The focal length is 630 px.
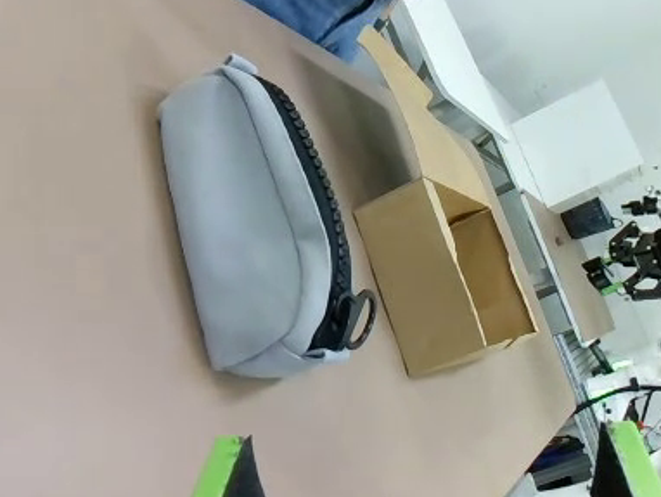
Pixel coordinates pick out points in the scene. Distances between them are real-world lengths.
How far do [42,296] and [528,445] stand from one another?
2.355 feet

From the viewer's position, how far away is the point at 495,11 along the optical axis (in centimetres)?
243.6

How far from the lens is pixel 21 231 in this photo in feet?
0.994

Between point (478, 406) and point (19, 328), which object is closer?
point (19, 328)

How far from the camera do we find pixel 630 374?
2.003 metres

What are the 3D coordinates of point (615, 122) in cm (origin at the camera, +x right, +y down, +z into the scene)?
(112.0, -50.4, 226.9)

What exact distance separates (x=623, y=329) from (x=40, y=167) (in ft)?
10.156

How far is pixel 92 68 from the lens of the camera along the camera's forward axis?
1.299 ft

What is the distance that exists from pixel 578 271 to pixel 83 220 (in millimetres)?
2389

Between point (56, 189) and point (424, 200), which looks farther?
point (424, 200)

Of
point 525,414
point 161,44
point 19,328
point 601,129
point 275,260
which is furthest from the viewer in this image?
point 601,129

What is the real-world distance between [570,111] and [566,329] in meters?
0.882

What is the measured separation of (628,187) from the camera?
3.278m

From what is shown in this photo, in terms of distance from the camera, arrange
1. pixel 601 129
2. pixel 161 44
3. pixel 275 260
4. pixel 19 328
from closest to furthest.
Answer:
pixel 19 328, pixel 275 260, pixel 161 44, pixel 601 129

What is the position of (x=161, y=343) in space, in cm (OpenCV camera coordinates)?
(-10.0, 5.6, 35.8)

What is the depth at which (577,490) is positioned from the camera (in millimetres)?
981

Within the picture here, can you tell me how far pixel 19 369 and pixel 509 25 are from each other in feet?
8.880

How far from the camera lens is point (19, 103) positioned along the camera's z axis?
330 mm

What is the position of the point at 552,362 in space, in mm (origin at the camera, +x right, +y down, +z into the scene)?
(415, 216, 1112)

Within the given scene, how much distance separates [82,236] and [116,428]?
0.109 metres

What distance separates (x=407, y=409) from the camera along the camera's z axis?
57.6 cm

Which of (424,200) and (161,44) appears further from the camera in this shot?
(424,200)

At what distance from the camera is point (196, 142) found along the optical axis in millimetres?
410
